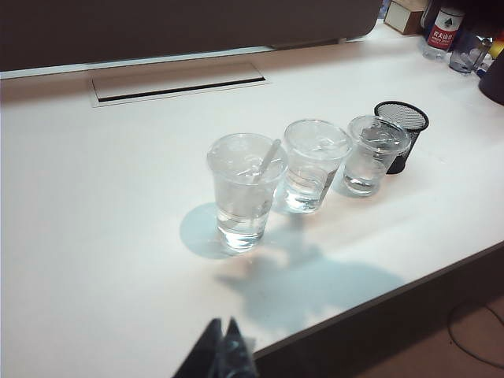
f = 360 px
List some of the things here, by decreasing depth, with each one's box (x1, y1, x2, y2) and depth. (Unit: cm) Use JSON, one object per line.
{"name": "brown cardboard box", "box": [384, 0, 428, 35], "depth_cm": 115.6}
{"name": "plastic water bottle", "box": [422, 7, 464, 61], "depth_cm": 97.7}
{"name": "black monitor", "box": [0, 0, 382, 72], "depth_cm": 70.2}
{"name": "black mesh pen holder", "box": [374, 101, 429, 174], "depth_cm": 61.6}
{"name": "clear plastic cup", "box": [343, 116, 411, 196], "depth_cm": 54.0}
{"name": "clear plastic cup", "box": [284, 119, 351, 213], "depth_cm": 48.7}
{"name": "clear straw", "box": [252, 139, 281, 184], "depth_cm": 41.7}
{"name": "clear plastic cup", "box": [207, 133, 287, 252], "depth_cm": 40.4}

